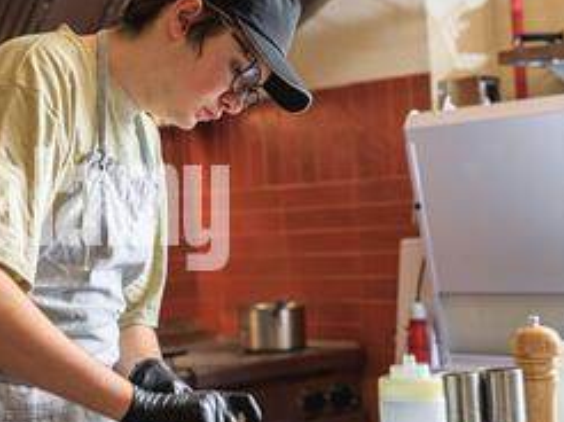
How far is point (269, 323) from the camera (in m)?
3.574
